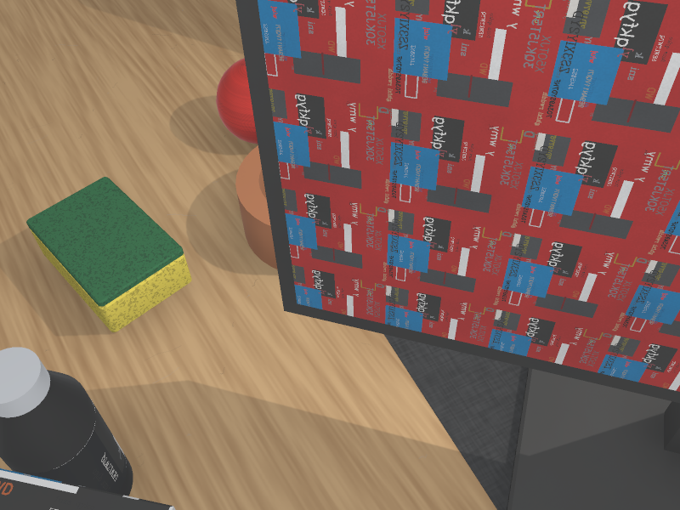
Is the sponge at x=110, y=252 nearer the camera than the bottle at x=56, y=427, or is it the reverse? Answer: bottle
Is the surface at x=211, y=329 nearer the camera than the surface at x=127, y=487, or is it the reverse? Answer: surface at x=127, y=487
Is the surface at x=501, y=99 nearer the camera than the surface at x=642, y=372, or is it the reverse? Answer: surface at x=501, y=99
Is the surface at x=668, y=413 nearer the camera than the surface at x=658, y=201, or is it the reverse? Answer: surface at x=658, y=201
Report the depth value at the surface at x=524, y=70. Measure in cm. Round it. Digits only. Answer: 25
What's the 3D distance the surface at x=642, y=372 to the sponge at x=110, y=252? Measure in cm. Round it. Digits only. Answer: 35
Based on this photo, what's the distance between the surface at x=524, y=70 and the bottle at x=56, y=427? Measure in cm. Round it. Digits only. Answer: 27
What's the distance between the surface at x=211, y=329 and the surface at x=668, y=413? Measure in cm. Round it. Digits only. Answer: 30
